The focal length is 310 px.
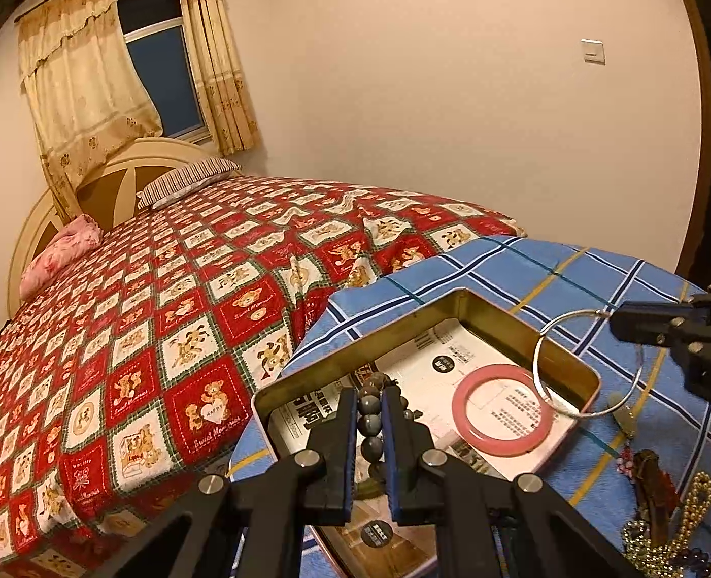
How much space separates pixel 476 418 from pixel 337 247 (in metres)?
0.324

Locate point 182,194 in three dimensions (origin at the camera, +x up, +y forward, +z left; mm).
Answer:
(539, 1478, 951)

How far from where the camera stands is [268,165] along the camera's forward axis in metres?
2.179

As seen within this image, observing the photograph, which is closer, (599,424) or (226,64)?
(599,424)

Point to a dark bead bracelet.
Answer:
(371, 423)

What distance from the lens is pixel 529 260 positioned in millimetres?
335

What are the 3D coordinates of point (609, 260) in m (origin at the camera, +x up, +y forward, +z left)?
(0.046, 0.307, -0.329)

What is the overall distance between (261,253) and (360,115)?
1.613 metres

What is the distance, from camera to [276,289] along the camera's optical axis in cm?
39.1

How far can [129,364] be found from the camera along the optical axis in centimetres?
32.5

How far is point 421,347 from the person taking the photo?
263 millimetres

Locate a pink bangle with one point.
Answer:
[503, 412]

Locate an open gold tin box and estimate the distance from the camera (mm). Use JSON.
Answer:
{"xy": [470, 301], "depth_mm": 262}

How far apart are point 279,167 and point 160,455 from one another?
7.625 ft

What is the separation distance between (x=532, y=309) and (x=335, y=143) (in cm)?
210.1

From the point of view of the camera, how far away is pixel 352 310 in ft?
0.986

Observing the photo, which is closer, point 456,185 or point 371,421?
point 371,421

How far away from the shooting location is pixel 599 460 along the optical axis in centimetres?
14.3

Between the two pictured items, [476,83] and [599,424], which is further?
[476,83]

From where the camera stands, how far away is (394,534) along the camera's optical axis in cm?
14.0

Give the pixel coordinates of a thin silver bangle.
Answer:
(556, 367)
